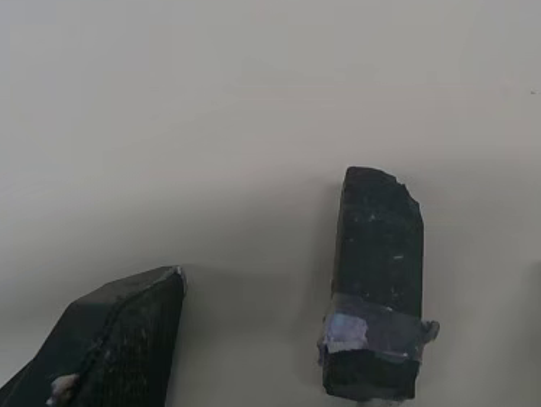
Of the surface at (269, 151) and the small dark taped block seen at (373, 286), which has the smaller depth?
The small dark taped block seen at (373, 286), it seems.

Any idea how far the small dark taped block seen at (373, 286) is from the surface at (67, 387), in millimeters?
About 45 millimeters.

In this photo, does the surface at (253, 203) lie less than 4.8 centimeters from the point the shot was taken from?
No

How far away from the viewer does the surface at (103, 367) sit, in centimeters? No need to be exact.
It's roughly 7 centimeters from the lens.

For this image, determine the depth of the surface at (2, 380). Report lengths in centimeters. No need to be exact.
Depth: 10 centimeters.

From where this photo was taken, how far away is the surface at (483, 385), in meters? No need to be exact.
About 0.09 meters from the camera.

